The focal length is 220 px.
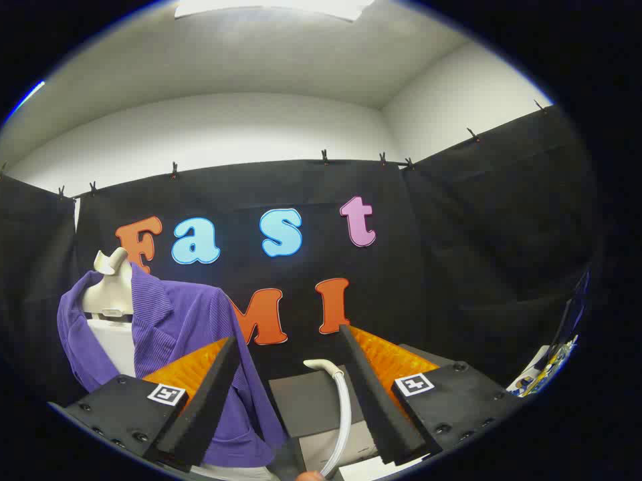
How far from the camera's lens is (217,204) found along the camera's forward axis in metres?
0.944

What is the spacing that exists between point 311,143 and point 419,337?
6.472ft

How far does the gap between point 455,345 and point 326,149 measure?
2.073 metres

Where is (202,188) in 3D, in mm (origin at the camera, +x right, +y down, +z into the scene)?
(-573, -309, 945)

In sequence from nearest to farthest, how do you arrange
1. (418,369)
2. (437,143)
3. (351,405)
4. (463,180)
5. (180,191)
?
(418,369) < (351,405) < (180,191) < (463,180) < (437,143)

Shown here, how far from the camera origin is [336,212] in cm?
113.2

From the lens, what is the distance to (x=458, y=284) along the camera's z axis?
1.133m

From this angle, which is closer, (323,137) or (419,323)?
(419,323)

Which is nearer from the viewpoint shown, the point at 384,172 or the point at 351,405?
the point at 351,405

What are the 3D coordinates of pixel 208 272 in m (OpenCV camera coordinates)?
(-0.483, 0.161, 0.853)

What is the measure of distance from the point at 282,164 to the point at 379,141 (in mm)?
1602

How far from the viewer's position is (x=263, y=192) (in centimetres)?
103.7

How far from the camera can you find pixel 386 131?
7.511 feet

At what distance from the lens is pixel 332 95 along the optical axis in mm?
2039

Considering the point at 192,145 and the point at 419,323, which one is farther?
the point at 192,145

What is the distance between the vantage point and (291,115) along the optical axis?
6.063 feet

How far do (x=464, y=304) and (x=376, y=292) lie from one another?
0.613 m

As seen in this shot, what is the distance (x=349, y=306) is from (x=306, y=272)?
300mm

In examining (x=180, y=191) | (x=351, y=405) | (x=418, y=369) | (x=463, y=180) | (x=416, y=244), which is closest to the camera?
(x=418, y=369)

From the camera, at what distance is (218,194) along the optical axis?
0.959 meters

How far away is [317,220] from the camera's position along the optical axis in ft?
3.553

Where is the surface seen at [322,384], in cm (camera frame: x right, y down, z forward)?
(2.7, 51.1, 54.4)

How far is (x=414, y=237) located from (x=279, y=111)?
1.827 meters
